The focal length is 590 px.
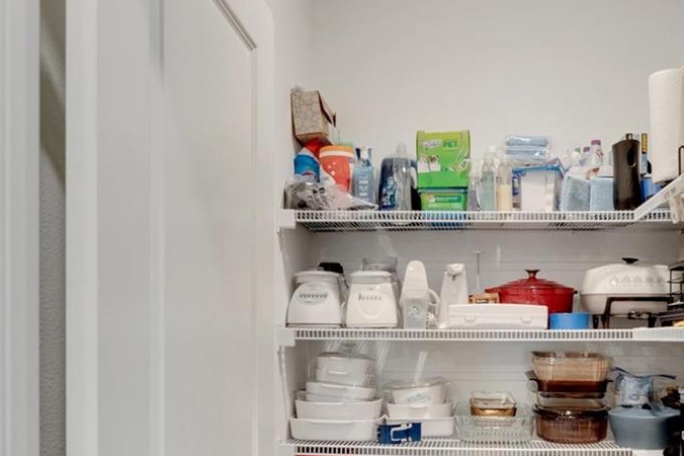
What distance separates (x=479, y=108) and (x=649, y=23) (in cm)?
67

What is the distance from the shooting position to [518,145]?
1.86 m

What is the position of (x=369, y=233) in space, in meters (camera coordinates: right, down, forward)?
(0.13, 0.03, 2.12)

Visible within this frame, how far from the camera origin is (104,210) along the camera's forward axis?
74cm

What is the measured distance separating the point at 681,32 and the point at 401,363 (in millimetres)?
1521

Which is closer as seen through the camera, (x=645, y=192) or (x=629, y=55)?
(x=645, y=192)

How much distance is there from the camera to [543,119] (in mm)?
2040

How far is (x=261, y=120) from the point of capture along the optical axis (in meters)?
1.28

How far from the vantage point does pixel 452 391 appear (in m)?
1.98

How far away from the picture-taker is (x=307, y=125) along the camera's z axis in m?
1.90

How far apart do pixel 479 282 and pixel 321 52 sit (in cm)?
99

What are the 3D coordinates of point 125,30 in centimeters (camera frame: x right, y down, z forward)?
(-23, -22, 82)

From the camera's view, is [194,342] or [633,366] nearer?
[194,342]

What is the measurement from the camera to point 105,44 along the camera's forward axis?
77 centimetres

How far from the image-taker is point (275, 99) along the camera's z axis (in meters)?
1.50

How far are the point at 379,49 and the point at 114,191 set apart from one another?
63.5 inches

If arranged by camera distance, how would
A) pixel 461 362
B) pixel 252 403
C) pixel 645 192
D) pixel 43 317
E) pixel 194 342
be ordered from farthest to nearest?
pixel 461 362 > pixel 645 192 > pixel 252 403 > pixel 194 342 > pixel 43 317

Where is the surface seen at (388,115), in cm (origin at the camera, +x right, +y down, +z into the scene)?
(20, -38, 218)

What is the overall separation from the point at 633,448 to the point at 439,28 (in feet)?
5.09

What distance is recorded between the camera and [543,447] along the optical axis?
1.60 meters

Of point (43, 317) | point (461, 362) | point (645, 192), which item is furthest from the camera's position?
point (461, 362)

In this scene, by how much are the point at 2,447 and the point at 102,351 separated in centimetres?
13
